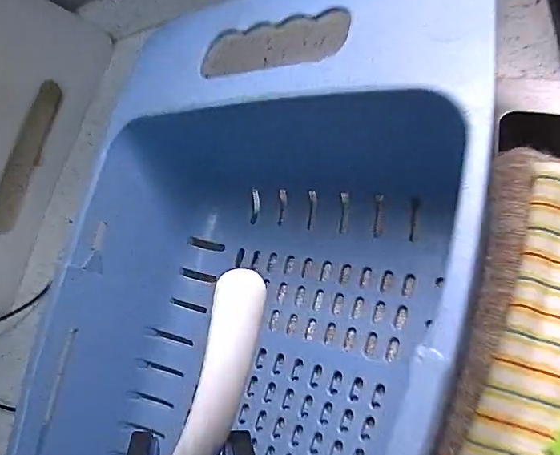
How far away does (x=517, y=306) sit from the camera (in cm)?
15.0

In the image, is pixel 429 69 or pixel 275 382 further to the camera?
pixel 275 382

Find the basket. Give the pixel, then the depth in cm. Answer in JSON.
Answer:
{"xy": [468, 83], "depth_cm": 13.6}

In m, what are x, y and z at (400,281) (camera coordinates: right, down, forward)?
(0.051, 0.021, 0.205)

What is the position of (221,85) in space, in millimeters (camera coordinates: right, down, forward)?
(-22, -59, 198)

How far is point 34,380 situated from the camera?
0.656 feet

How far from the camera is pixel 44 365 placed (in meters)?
0.204

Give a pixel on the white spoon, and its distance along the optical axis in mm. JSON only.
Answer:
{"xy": [227, 348], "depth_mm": 111}

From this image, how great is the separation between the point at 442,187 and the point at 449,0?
74 mm

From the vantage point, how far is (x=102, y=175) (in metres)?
0.228

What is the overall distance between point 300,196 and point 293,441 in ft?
0.379

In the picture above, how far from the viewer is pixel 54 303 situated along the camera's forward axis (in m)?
0.209

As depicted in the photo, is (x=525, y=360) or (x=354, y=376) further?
(x=354, y=376)

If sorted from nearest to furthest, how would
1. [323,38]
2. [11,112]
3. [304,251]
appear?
[323,38]
[304,251]
[11,112]

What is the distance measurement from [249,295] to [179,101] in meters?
0.125

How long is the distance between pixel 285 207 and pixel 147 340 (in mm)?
100

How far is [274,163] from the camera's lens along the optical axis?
22.6 centimetres

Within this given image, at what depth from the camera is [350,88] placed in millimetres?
160

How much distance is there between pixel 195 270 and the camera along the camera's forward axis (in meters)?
0.266
